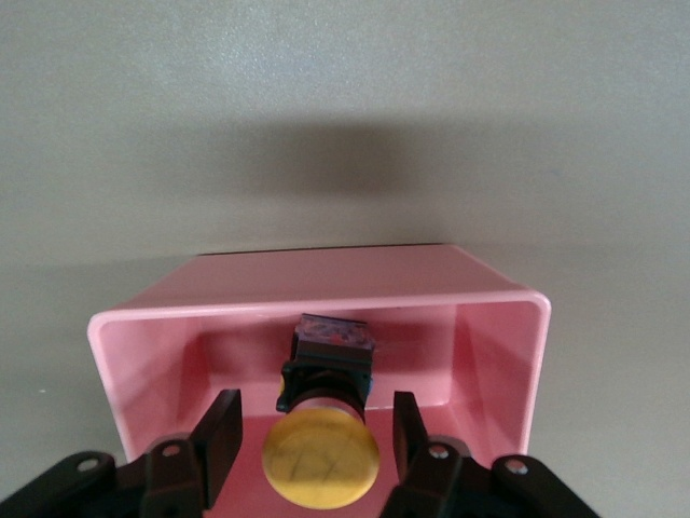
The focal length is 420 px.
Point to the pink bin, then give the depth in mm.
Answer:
(492, 346), 171 mm

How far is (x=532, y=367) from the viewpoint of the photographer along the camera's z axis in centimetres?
14.0

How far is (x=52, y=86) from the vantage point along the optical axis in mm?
167

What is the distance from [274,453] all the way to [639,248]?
0.196m

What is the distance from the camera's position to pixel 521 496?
3.74 inches

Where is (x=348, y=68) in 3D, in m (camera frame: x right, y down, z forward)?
(0.000, -0.079, 0.171)

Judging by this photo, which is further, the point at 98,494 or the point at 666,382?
the point at 666,382

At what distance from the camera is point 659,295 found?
0.708 ft

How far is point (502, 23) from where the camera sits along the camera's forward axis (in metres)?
0.168

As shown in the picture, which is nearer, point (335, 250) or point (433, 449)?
point (433, 449)

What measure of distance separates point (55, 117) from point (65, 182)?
0.027 meters

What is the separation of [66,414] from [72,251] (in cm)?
9.5

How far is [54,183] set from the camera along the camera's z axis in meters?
0.181

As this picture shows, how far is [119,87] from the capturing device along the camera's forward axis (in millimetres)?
169

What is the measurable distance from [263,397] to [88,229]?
119 mm

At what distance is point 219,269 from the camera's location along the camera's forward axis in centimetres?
17.2

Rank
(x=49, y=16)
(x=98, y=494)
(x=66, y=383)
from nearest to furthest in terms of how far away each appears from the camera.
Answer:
(x=98, y=494) < (x=49, y=16) < (x=66, y=383)

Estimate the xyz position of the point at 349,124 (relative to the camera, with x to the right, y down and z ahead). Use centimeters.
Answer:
(0.1, -5.8, 17.9)

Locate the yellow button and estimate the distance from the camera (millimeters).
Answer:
(321,458), 132 millimeters
